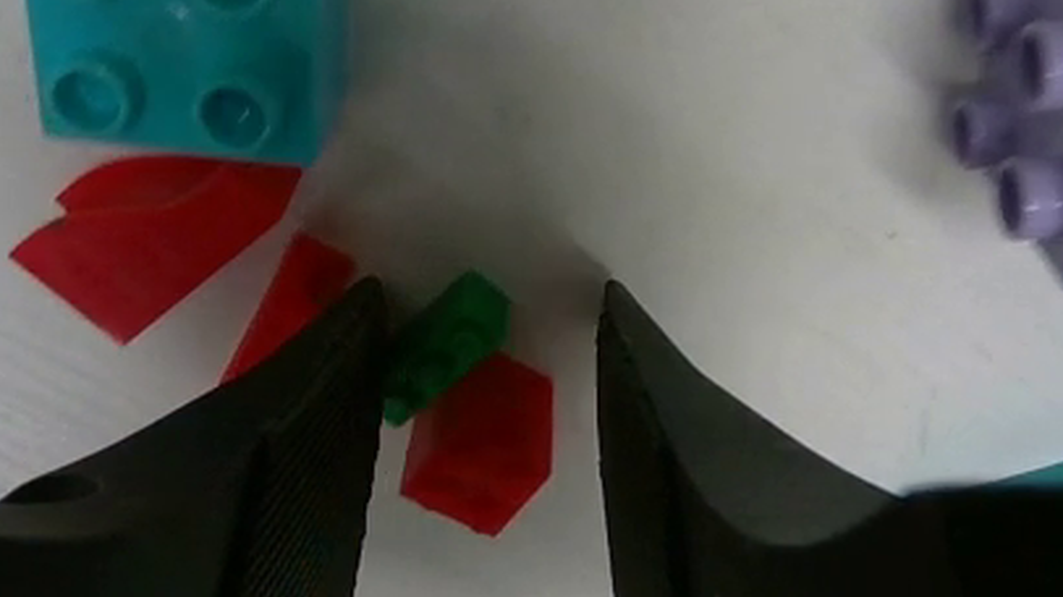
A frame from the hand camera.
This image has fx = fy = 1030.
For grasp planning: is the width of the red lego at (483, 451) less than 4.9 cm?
Yep

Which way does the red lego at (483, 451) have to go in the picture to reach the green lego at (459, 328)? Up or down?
up

